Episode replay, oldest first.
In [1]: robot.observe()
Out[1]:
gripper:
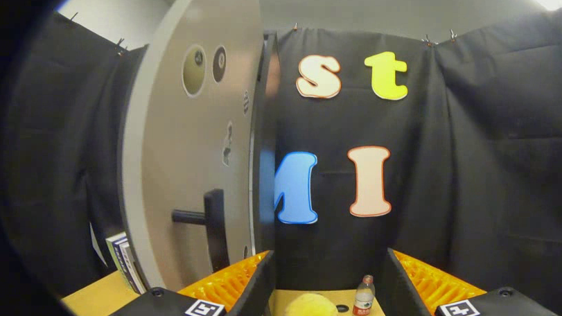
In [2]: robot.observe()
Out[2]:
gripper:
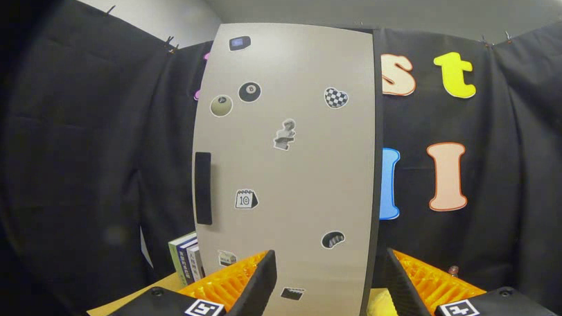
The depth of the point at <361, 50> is 41.4 centimetres.
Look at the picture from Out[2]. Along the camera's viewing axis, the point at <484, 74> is 63.9 centimetres out.
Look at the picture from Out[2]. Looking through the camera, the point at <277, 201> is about 38.3 centimetres away.
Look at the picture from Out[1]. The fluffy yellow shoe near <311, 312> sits 54.3 centimetres from the camera.
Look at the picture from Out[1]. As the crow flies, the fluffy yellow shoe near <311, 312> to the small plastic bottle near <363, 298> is 17.1 centimetres.
